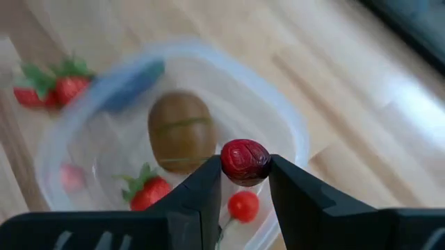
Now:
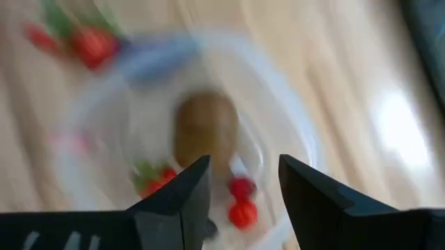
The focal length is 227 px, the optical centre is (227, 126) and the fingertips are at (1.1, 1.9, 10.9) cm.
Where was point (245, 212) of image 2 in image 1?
[246, 203]
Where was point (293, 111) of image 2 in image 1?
[269, 98]
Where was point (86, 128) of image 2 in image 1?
[73, 158]
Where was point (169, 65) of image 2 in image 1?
[138, 86]
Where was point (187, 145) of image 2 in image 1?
[166, 146]
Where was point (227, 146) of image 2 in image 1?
[203, 137]
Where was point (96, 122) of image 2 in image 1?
[81, 151]
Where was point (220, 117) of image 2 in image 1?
[190, 113]
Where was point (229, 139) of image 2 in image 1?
[204, 130]
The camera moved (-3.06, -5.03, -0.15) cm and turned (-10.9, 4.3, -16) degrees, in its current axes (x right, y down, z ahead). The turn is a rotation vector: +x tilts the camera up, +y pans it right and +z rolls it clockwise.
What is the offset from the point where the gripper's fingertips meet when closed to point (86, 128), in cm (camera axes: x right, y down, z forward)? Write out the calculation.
Match in image 1: (73, 158)
Lens distortion: small
Without the rotation = (73, 158) rotated by (10.9, -4.3, 16) degrees = (48, 67)
Shift in y = 67 - 128 = -61 px
Pixels from centre = 67 - 126 = -59 px
Depth = (focal length * move down - pixels from centre * move ahead) / shift = (227 * (-5.03) - (-59) * (-0.15)) / (-61) = (-1141.81 - 8.85) / (-61) = -1150.66 / (-61) = 18.9 cm
Right of the camera = (x - centre x) * depth / focal length = (86 - 227) * 18.9 / 227 = -11.7 cm
Down from the camera = (y - centre y) * depth / focal length = (128 - 126) * 18.9 / 227 = 0.2 cm
Offset = (right, down, depth) - fingertips = (-11.7, 0.2, 18.9) - (1.1, 1.9, 10.9) = (-12.8, -1.7, 8.0) cm
Would the fingertips close on that exact spot? no
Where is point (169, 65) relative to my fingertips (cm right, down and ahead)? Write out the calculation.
Match in image 1: (138, 86)
Lens distortion: small
Without the rotation = (138, 86) rotated by (10.9, -4.3, 16) degrees = (134, 9)
Shift in y = 9 - 65 = -56 px
Pixels from centre = 9 - 126 = -117 px
Depth = (focal length * move down - pixels from centre * move ahead) / shift = (227 * (-5.03) - (-117) * (-0.15)) / (-56) = (-1141.81 - 17.55) / (-56) = -1159.36 / (-56) = 20.7 cm
Right of the camera = (x - centre x) * depth / focal length = (169 - 227) * 20.7 / 227 = -5.3 cm
Down from the camera = (y - centre y) * depth / focal length = (65 - 126) * 20.7 / 227 = -5.6 cm
Offset = (right, down, depth) - fingertips = (-5.3, -5.6, 20.7) - (1.1, 1.9, 10.9) = (-6.4, -7.5, 9.8) cm
Would the fingertips close on that exact spot? no
